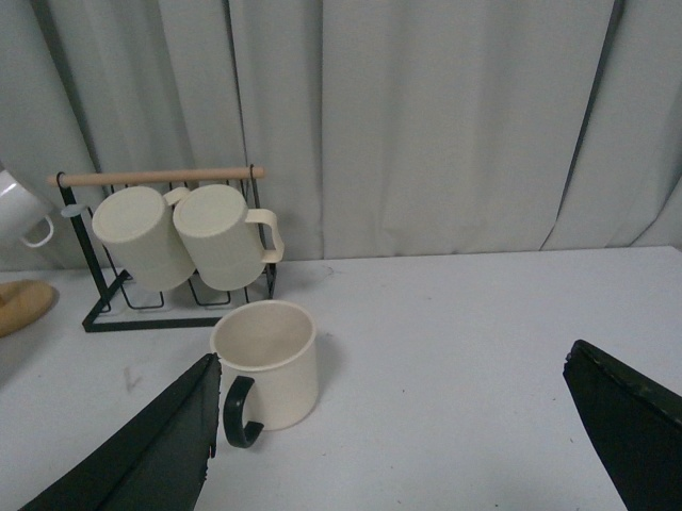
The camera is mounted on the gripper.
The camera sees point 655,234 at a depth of 25.2 in.
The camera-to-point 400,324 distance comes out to 20.3 in.
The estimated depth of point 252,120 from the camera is 19.7 in.
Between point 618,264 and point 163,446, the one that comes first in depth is point 163,446.
